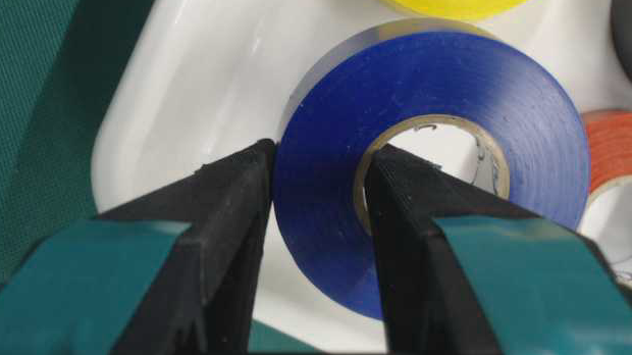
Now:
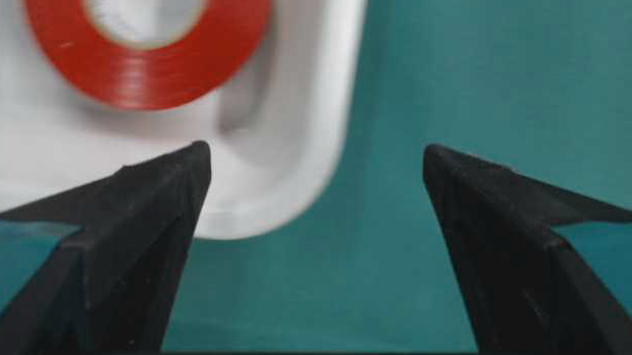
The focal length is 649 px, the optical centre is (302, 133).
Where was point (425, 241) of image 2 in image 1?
out of view
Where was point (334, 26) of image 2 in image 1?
out of view
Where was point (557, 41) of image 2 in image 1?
out of view
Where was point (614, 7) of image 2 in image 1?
out of view
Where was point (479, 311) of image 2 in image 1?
on the gripper
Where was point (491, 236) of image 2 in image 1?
on the gripper
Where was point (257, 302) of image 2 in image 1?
out of view
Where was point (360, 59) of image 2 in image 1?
out of view
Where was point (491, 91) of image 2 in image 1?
out of view
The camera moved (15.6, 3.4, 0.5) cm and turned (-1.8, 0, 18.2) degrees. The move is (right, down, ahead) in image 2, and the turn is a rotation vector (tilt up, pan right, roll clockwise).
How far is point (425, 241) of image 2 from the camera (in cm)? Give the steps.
Same point in image 1: out of view, so can't triangulate
Estimated depth ~ 22.4 cm
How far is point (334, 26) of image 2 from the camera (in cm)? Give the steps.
Same point in image 1: out of view, so can't triangulate
Estimated depth ~ 17.5 cm
